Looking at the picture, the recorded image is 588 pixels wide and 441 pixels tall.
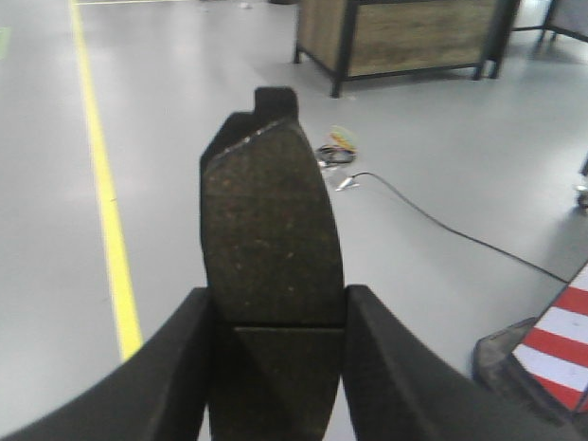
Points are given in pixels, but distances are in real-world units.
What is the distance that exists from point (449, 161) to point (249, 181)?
2293 millimetres

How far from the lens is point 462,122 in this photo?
2.614m

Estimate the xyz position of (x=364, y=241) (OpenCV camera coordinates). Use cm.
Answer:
(25.8, 7.7, 174.2)

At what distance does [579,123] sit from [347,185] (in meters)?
1.564

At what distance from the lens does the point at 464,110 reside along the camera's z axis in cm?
275.0

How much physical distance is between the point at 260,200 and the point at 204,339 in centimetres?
3.5

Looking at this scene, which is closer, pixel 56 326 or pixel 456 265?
pixel 56 326

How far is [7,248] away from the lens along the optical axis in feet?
5.196

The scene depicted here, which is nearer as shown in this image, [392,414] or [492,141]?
[392,414]

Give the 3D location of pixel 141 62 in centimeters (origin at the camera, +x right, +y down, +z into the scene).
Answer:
(-103.5, -107.4, 311.4)

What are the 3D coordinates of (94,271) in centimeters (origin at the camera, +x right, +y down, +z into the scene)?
(-65.2, 16.7, 152.1)

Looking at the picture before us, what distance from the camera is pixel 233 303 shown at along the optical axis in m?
0.116

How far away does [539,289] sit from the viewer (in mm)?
1602

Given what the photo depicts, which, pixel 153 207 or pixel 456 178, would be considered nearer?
pixel 153 207

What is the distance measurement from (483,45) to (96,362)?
290.5 centimetres

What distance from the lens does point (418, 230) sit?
181.1cm

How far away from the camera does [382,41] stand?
2.699 metres

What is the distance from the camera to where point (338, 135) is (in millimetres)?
2231

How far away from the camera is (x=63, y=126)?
2.309 metres

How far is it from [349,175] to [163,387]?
6.723ft

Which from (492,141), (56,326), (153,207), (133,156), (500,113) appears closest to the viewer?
(56,326)

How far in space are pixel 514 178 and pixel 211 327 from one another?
2298 mm

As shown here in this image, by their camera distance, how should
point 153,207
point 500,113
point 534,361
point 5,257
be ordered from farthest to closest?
point 500,113
point 153,207
point 5,257
point 534,361
